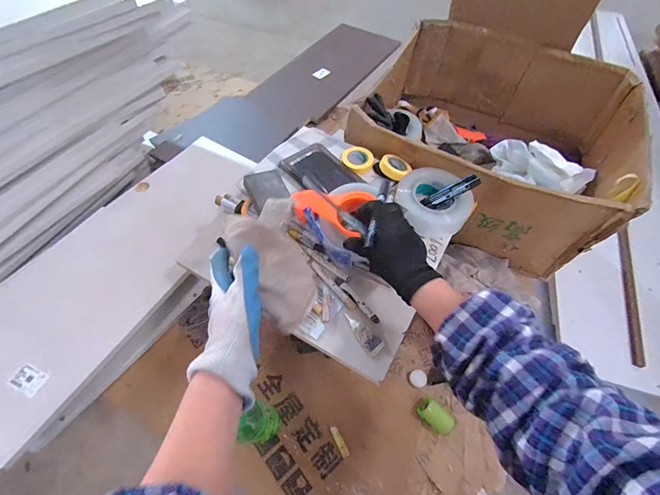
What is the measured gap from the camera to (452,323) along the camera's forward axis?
1.184 feet

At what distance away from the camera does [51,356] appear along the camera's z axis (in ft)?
1.959

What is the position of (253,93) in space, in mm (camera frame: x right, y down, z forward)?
(-246, -494, 1082)

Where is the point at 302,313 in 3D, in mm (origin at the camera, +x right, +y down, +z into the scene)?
(-32, 78, 399)

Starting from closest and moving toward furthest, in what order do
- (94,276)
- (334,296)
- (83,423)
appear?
1. (334,296)
2. (94,276)
3. (83,423)

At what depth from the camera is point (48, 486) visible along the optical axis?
110.7 centimetres

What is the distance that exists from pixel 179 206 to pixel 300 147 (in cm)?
34.4

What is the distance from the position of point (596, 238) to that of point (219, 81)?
1204mm

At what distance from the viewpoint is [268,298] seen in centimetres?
38.6

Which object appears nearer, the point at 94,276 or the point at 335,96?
the point at 94,276

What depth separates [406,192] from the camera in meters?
0.644

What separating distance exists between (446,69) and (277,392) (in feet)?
3.174

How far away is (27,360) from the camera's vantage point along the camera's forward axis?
23.08 inches

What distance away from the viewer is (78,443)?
1.167 metres

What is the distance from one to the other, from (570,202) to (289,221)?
1.700ft

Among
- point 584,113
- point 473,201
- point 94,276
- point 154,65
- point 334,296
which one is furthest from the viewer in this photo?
point 584,113

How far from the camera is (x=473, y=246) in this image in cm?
82.1

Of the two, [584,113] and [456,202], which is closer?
[456,202]

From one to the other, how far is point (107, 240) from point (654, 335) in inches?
57.48

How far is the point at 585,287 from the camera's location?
3.424 feet

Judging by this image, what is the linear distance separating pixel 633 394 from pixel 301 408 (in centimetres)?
94.9

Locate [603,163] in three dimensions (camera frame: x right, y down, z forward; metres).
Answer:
(0.662, -0.204, 0.818)

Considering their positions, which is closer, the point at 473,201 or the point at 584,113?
the point at 473,201
